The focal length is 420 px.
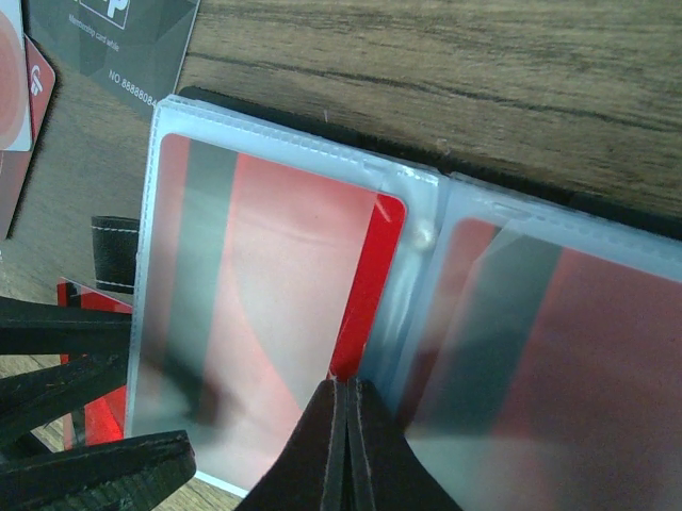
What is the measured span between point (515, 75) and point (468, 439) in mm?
69

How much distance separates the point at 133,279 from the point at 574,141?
0.112 metres

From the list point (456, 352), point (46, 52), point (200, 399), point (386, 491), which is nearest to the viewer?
point (386, 491)

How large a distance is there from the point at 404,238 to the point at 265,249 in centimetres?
3.1

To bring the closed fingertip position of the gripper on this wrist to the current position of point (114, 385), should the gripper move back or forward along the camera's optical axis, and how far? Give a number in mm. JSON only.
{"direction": "forward", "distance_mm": 29}

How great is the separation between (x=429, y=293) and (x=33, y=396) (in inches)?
4.50

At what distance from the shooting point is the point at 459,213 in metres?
0.074

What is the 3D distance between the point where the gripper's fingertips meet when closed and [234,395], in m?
0.029

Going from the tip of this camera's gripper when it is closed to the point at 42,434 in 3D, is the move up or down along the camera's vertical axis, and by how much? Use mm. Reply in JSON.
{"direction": "down", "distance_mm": 50}

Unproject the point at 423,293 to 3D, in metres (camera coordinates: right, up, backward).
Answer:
(0.016, -0.007, -0.080)

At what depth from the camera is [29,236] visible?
0.174 metres

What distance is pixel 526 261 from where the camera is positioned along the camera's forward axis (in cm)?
6.9

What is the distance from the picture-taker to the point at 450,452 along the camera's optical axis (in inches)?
3.27

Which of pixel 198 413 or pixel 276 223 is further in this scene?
pixel 198 413

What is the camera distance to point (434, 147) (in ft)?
0.275

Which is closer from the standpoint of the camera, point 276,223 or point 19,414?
point 276,223

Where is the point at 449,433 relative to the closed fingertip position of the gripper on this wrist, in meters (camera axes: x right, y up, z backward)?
(0.020, -0.001, 0.013)

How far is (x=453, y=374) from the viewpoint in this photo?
79 mm

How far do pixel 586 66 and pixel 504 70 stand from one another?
0.013m

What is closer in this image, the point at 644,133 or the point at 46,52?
the point at 644,133

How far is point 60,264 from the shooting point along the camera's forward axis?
0.538 ft

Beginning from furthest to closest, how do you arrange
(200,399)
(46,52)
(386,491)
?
(46,52) → (200,399) → (386,491)

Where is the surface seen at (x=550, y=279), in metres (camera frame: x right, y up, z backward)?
(0.035, -0.004, -0.067)

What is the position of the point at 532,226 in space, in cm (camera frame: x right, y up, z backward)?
(3.1, 0.5, -6.7)

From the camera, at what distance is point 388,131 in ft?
0.289

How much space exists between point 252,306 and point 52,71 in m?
0.123

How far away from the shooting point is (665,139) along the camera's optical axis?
0.215ft
